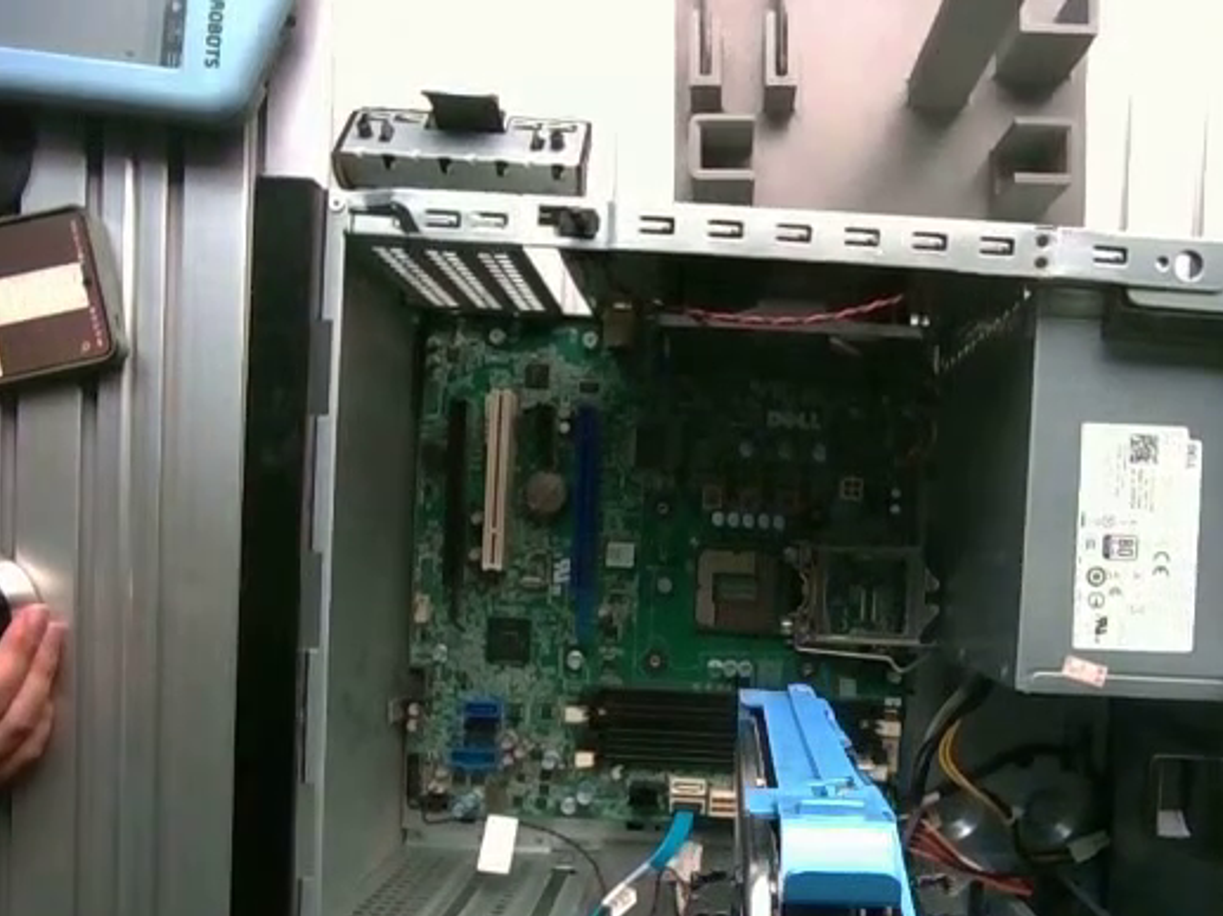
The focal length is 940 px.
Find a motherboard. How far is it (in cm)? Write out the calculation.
Location: (663, 526)
Endpoints: (414, 564), (927, 586)
Size in pixels = sqrt((927 - 414)**2 + (586 - 564)**2) = 513 px
True size ~ 24.7 cm
Distance from the camera = focal length * true size / size in pixels = 940 * 24.7 / 513 = 45.3 cm
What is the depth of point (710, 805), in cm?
45.3
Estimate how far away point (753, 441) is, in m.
0.456
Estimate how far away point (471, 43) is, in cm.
46.7
